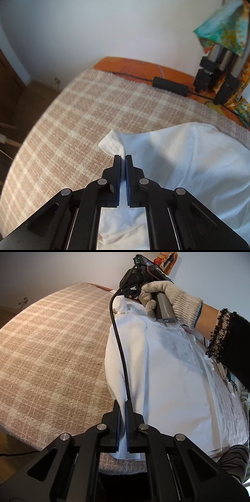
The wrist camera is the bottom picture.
Prompt: What distance separates the beige plaid blanket at (44,357) from the white shirt at (169,377) in m? Roughly is fine.
Response: They're about 0.24 m apart.

Prompt: Estimate the distance that separates point (97,388) and point (172,293). Use m. Roughly is fine.
Response: Just about 0.22 m.

Prompt: How far does the white shirt at (169,377) lie from the point of view of this shot in m? Roughly is fine.
Response: It's roughly 0.24 m from the lens.

Prompt: Which is closest to the camera between point (40,382) and the beige plaid blanket at (44,357)?
Response: Point (40,382) is in front.

Prompt: Please tell me the depth of point (172,293) as seen from the camera. Use m. Roughly is fine.
Response: Roughly 0.17 m.

